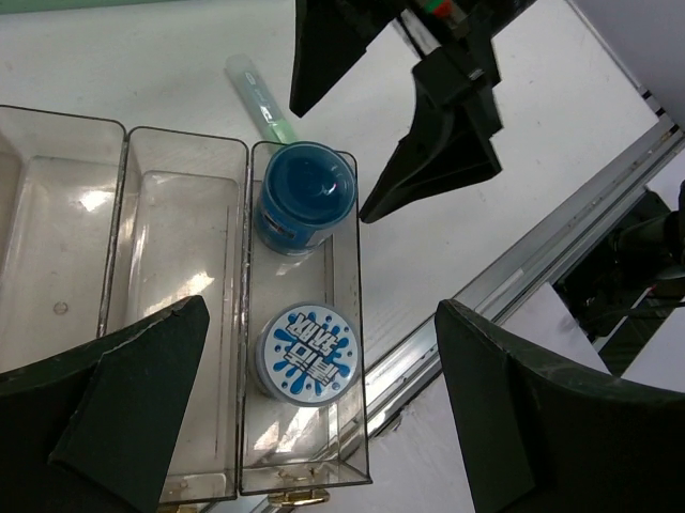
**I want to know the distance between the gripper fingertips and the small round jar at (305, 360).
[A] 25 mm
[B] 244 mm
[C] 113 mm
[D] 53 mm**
C

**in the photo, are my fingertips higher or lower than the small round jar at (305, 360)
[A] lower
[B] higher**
B

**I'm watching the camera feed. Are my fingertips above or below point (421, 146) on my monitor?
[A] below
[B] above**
A

